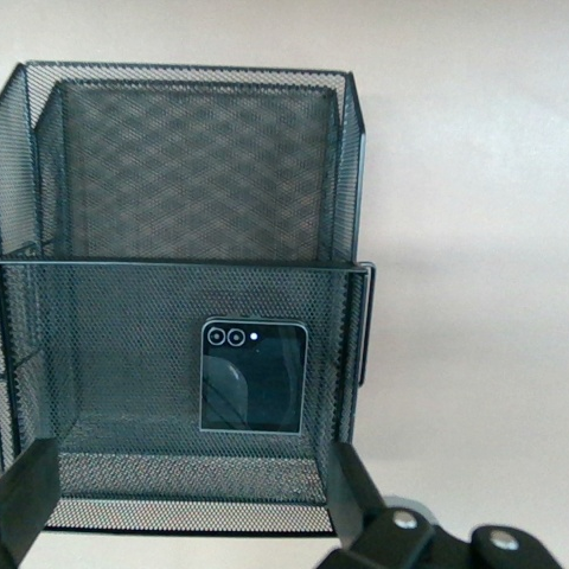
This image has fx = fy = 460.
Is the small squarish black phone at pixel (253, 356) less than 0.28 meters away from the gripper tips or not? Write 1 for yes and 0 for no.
1
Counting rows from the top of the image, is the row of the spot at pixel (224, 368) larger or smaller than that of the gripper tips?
smaller
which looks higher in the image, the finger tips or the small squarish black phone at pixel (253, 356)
the small squarish black phone at pixel (253, 356)
